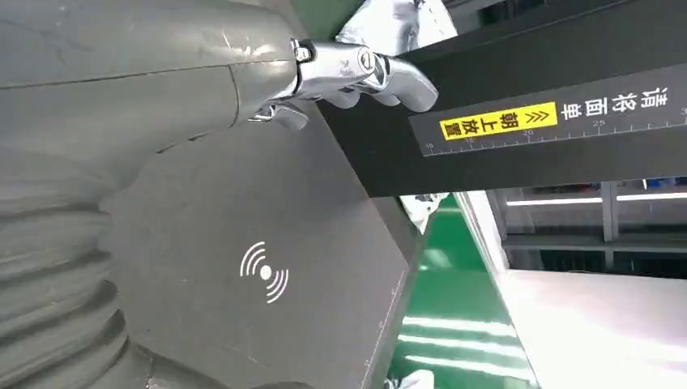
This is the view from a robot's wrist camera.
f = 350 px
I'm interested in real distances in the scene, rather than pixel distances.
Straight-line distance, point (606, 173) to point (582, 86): 3.3 in.
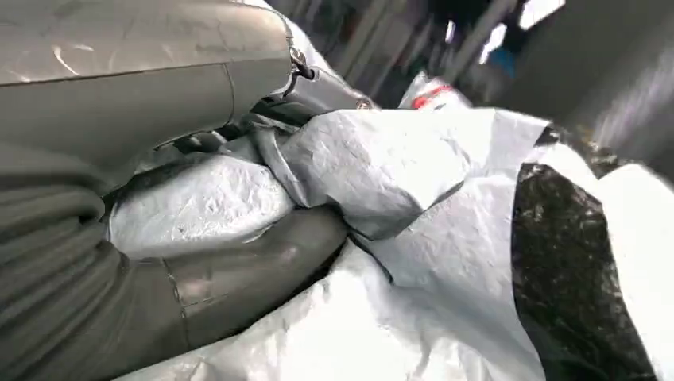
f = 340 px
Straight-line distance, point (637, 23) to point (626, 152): 3.0 in.
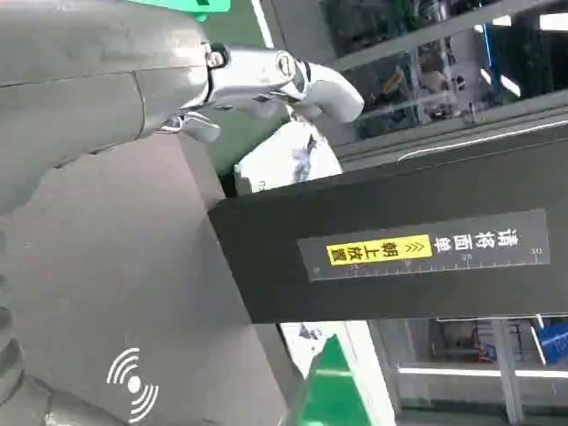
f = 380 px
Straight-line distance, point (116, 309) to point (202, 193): 6.4 in.
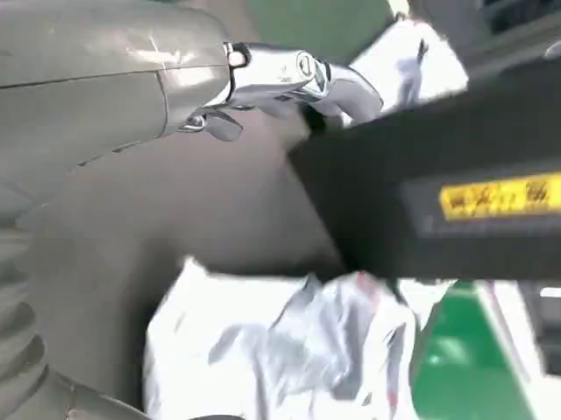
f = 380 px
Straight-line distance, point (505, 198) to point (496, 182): 0.5 in.
